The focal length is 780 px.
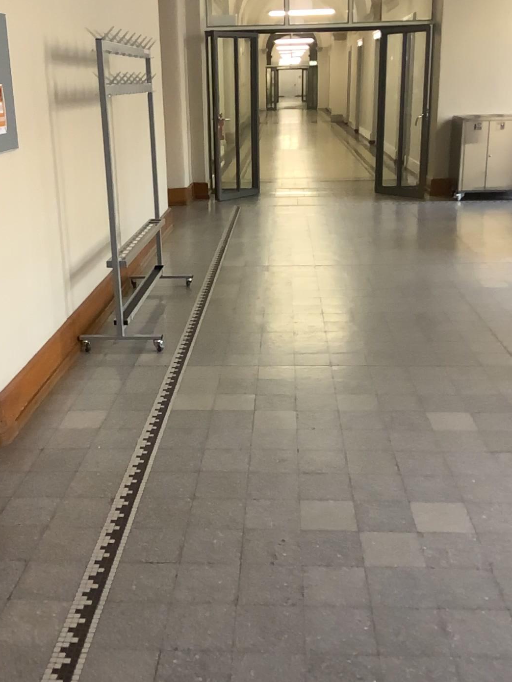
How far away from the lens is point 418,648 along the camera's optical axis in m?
2.21

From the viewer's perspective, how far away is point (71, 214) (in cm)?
473

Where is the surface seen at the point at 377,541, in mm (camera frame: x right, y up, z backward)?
(410, -676, -2700)

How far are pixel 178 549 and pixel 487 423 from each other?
1596mm

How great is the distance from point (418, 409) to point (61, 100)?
2702mm

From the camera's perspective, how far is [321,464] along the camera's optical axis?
3.23 meters

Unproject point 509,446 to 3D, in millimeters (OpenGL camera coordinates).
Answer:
(1065, -439, -3337)

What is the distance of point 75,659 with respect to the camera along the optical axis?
2177 mm

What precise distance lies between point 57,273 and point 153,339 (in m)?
0.69

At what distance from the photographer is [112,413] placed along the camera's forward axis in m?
3.71

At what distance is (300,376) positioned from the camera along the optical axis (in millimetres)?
4125

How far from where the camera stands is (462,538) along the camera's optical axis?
2.70m

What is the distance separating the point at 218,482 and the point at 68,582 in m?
0.78

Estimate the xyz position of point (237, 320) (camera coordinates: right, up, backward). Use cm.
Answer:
(-12, 13, -493)

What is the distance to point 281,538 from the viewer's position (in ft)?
8.97

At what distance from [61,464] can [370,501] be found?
1262mm

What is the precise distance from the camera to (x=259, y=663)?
2169mm
